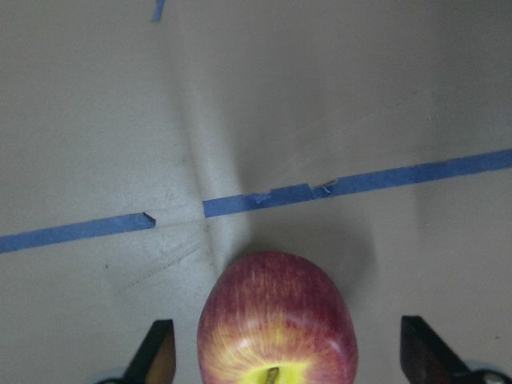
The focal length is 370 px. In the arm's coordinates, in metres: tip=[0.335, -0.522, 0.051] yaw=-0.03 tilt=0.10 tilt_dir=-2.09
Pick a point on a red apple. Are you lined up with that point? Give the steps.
Red apple: at (276, 323)
Where the gripper would land: (285, 325)
Error right in the image ≈ -0.003 m
Error up in the image ≈ 0.005 m
Image right, in the arm's axes = (cos(yaw), sin(yaw)) = (cos(-0.03), sin(-0.03)) = (1.000, -0.030)
Image up, in the arm's axes = (-sin(yaw), cos(yaw)) = (0.030, 1.000)
Move = error right × image right + error up × image up = -0.003 × (1.000, -0.030) + 0.005 × (0.030, 1.000) = (-0.003, 0.005) m
New position = tip + move = (0.335, -0.522) + (-0.003, 0.005) = (0.332, -0.517) m
Distance to move = √((-0.003)² + 0.005²) = 0.006 m
Lined up (within 0.02 m)? 0.006 < 0.02, so yes
